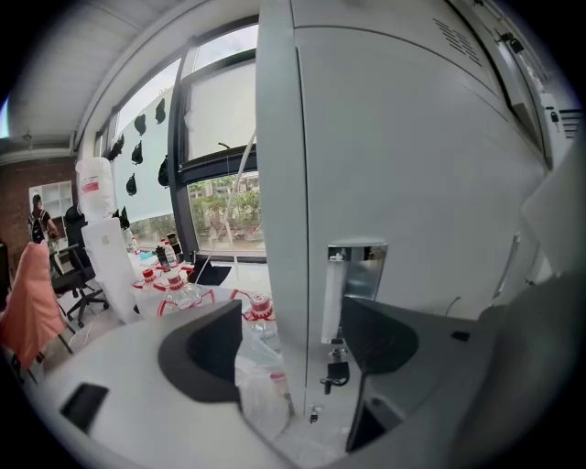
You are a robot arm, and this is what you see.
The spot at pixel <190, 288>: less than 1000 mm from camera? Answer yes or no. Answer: Yes
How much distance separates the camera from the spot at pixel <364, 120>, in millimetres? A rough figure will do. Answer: 65 mm
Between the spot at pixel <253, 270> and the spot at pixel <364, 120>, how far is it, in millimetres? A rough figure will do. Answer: 897 mm
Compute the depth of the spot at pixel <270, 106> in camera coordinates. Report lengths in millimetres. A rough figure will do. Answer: 72 mm
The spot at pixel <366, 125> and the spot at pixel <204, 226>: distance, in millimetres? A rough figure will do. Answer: 1223 mm
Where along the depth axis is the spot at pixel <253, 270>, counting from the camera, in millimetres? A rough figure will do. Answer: 851 mm
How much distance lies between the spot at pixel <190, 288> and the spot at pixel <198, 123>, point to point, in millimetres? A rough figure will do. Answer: 1121 mm
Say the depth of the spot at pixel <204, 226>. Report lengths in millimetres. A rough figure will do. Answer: 1012 mm
